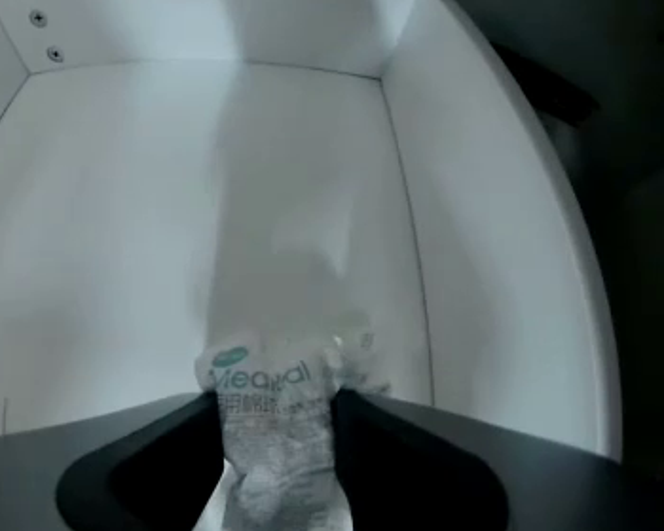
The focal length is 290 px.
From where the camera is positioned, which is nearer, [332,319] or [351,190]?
[332,319]

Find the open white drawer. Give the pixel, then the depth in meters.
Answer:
[145,224], 0.122 meters

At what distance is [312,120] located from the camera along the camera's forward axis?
0.547 feet

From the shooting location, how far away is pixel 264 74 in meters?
0.168

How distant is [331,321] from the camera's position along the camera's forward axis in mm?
135

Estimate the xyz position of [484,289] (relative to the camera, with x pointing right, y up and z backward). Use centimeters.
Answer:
(6.2, -1.0, -11.3)

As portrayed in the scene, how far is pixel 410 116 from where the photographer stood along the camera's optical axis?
162mm

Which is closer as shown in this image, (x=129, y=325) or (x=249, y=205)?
(x=129, y=325)

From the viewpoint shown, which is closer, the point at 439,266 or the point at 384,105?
the point at 439,266

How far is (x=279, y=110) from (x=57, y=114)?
0.493 feet

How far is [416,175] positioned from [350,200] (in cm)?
4.2

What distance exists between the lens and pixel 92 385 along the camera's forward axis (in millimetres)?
95

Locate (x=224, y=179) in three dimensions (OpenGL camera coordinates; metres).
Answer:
(-0.056, 0.046, -0.140)

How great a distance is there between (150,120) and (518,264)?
19.8 cm

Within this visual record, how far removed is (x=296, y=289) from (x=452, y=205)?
83 mm

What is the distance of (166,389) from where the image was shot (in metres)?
0.105

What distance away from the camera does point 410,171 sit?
165mm

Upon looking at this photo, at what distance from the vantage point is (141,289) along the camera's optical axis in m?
0.113
